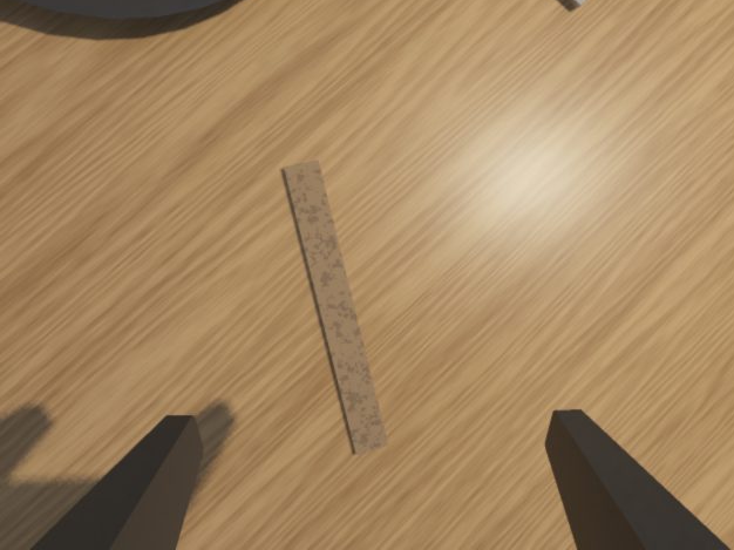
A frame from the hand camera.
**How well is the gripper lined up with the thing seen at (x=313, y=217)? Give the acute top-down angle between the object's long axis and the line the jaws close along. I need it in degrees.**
77

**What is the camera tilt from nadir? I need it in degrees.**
9

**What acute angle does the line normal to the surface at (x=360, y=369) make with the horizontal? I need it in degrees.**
90

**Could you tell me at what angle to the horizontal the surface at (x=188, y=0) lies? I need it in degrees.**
15

